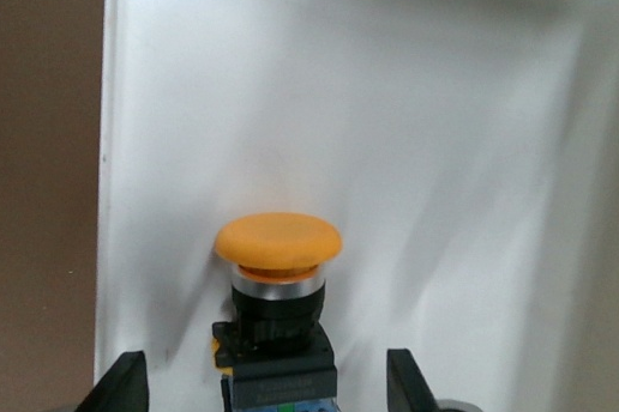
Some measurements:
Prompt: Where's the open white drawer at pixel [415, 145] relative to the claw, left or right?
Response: right

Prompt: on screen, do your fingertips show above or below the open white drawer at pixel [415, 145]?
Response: below

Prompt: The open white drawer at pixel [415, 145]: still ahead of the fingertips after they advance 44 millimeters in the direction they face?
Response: no

